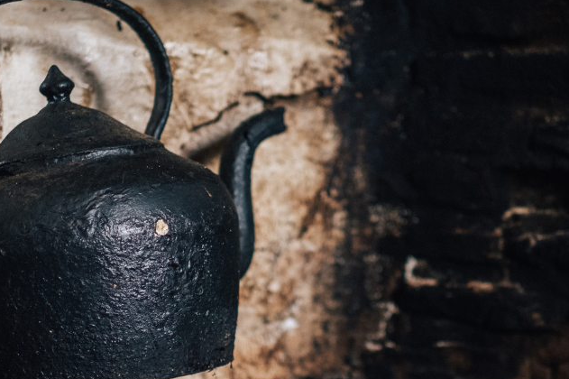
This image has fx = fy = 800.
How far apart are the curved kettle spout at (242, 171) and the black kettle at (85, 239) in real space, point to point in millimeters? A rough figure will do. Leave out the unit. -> 208
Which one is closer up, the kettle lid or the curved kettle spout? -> kettle lid
